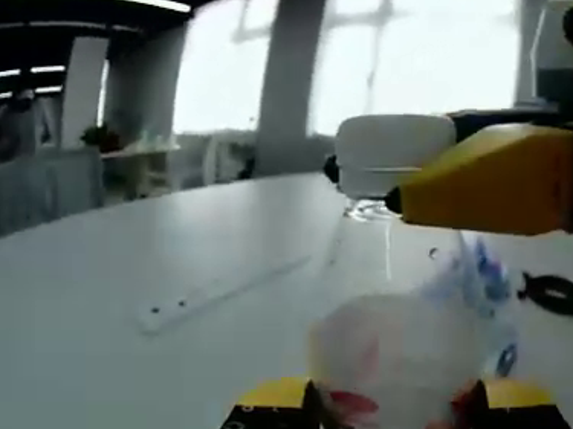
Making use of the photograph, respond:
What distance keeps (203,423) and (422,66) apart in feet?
8.749

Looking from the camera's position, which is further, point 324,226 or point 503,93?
point 503,93

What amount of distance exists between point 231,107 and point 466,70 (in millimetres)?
2481

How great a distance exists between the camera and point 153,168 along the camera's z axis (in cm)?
297.8

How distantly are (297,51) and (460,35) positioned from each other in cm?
154.3

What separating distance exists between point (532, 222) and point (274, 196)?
884 mm

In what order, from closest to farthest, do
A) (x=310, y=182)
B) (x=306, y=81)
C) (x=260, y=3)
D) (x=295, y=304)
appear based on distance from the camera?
(x=295, y=304) → (x=310, y=182) → (x=306, y=81) → (x=260, y=3)

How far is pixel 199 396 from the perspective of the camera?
0.721ft

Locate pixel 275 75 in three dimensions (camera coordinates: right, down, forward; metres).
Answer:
(-0.181, -1.397, 3.105)

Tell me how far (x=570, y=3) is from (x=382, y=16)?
2847 millimetres

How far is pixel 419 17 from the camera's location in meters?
2.161

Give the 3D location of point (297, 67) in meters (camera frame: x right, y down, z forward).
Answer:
(0.026, -1.414, 2.943)

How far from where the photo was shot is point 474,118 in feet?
0.371

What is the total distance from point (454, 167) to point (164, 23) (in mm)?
5465

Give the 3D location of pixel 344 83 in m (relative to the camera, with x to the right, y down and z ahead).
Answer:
(0.451, -1.162, 2.673)

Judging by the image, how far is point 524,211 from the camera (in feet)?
0.195

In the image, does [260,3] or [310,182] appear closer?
[310,182]

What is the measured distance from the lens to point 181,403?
0.689 feet

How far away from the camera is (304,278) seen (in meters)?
0.426

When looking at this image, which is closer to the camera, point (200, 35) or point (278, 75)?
point (278, 75)

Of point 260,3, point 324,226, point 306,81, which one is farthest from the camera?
point 260,3

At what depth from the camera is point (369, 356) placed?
0.078 meters

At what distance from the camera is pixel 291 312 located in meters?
0.344
